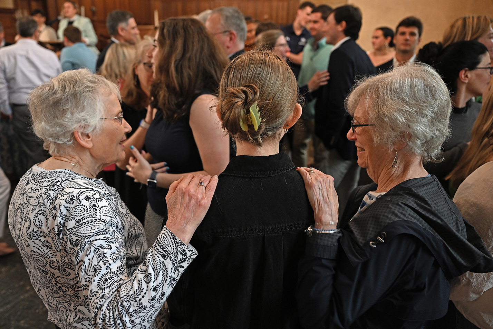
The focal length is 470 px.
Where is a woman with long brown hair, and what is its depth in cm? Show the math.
Pixel: (182, 114)
Opposite edges: (151, 242), (196, 19)
Apparent size = √((196 - 151)² + (242 - 19)²) = 227 px
Actual size ≈ 74.9 cm
Depth = focal length · actual size / apparent size = 470 · 74.9 / 227 = 155.1 cm
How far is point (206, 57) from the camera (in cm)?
156.3
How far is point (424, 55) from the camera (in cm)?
192.9
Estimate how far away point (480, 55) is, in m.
1.775
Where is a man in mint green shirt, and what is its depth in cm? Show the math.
Pixel: (306, 75)
Opposite edges: (304, 165), (322, 4)
Apparent size = √((322 - 304)² + (165 - 4)²) = 162 px
Actual size ≈ 105.9 cm
Depth = focal length · actual size / apparent size = 470 · 105.9 / 162 = 307.2 cm
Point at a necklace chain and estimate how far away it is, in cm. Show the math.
Pixel: (74, 165)
Opposite edges: (54, 156), (94, 176)
Apparent size = √((94 - 54)² + (176 - 156)²) = 45 px
Actual size ≈ 12.0 cm
Depth = focal length · actual size / apparent size = 470 · 12.0 / 45 = 125.3 cm
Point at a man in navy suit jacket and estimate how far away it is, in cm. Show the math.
Pixel: (336, 96)
Opposite edges: (340, 213), (346, 6)
Apparent size = √((346 - 340)² + (213 - 6)²) = 207 px
Actual size ≈ 108.1 cm
Depth = focal length · actual size / apparent size = 470 · 108.1 / 207 = 245.4 cm
